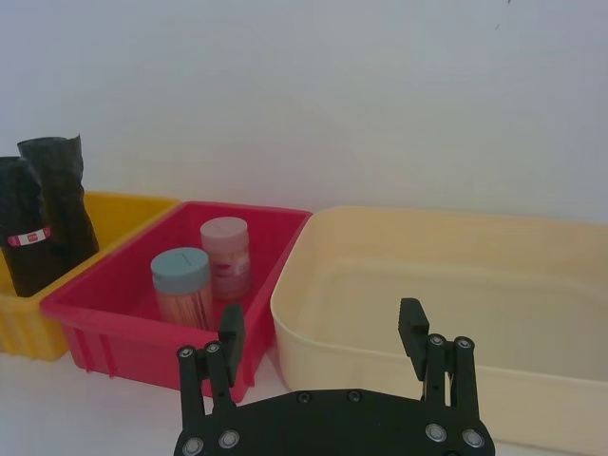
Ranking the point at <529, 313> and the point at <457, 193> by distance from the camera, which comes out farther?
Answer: The point at <457, 193>
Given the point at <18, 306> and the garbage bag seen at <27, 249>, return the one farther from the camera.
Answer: The garbage bag seen at <27, 249>
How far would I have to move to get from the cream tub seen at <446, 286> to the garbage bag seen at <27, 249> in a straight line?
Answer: 422 mm
